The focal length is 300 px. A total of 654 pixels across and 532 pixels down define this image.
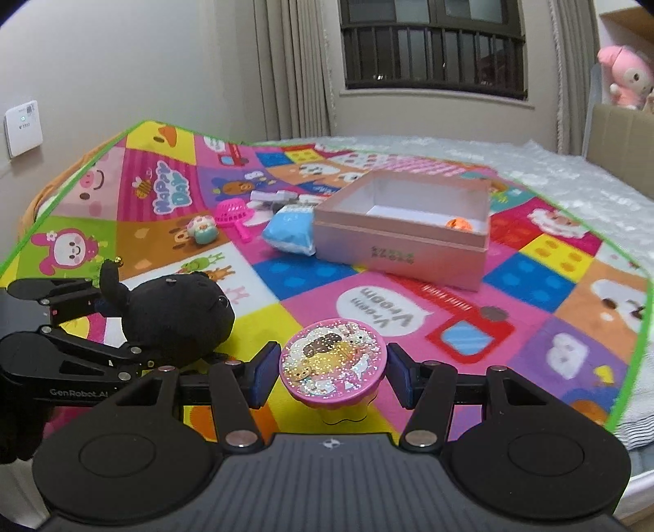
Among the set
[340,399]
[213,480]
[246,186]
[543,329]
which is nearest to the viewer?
[213,480]

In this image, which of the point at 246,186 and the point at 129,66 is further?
the point at 129,66

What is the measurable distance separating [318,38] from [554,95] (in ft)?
5.91

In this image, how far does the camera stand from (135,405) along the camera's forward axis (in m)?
0.07

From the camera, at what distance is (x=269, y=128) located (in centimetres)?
212.1

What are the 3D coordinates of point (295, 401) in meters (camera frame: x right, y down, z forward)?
(-0.025, 0.089, 0.198)

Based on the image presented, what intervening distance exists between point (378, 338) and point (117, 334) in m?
0.29

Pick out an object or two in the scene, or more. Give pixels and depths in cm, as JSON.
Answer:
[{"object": "pink glitter-lid toy", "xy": [331, 360], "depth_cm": 12.8}, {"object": "small round toy", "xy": [202, 229], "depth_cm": 43.4}, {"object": "blue packet", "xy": [292, 235], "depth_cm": 36.3}, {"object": "pink scoop", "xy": [235, 213], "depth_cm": 49.9}, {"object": "open pink box", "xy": [409, 246], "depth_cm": 30.8}]

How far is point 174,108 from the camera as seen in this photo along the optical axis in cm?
111.9

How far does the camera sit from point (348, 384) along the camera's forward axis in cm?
11.8

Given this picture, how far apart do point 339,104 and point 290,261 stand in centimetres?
206.2

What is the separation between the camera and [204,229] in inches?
17.10

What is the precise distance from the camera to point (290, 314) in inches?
11.27

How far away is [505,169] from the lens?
75.2cm

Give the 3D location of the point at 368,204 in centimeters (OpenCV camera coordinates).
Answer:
(6.0, -11.4, 48.9)

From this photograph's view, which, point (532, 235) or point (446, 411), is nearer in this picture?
point (446, 411)

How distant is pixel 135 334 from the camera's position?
163 mm

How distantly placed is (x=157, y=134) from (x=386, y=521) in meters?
0.82
